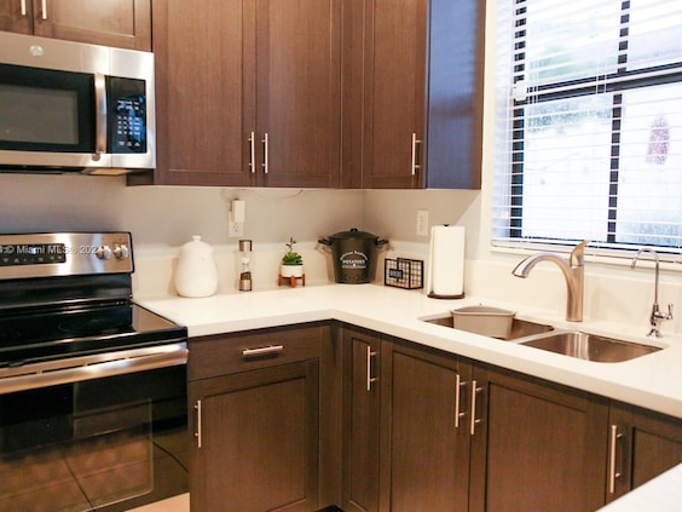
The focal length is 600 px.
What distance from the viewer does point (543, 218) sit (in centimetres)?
238

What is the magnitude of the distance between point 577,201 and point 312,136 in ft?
3.59

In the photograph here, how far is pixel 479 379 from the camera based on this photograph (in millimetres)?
1765

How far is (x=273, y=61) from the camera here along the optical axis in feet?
7.93

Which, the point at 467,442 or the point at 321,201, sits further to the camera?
the point at 321,201

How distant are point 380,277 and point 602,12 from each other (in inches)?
58.8

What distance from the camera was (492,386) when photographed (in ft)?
5.68

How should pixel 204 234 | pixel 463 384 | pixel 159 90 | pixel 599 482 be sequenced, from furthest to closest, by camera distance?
pixel 204 234, pixel 159 90, pixel 463 384, pixel 599 482

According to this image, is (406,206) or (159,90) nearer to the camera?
(159,90)

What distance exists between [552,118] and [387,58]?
2.30 ft

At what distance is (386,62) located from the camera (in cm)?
248

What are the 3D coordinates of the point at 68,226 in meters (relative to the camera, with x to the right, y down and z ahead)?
(-1.03, -0.11, 2.26)

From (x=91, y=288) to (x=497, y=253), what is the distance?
5.23 feet

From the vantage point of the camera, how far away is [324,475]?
2337 mm

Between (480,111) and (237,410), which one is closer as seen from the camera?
(237,410)

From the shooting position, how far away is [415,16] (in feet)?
7.67

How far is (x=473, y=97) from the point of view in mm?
2467

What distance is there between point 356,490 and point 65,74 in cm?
178

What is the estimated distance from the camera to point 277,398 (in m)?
2.18

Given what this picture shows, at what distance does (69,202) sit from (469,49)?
1.69m

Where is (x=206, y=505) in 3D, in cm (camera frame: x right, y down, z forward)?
(-46, 84, 204)

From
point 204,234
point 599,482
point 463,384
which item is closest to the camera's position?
point 599,482

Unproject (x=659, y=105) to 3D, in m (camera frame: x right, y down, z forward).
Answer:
(1.05, -0.50, 1.99)
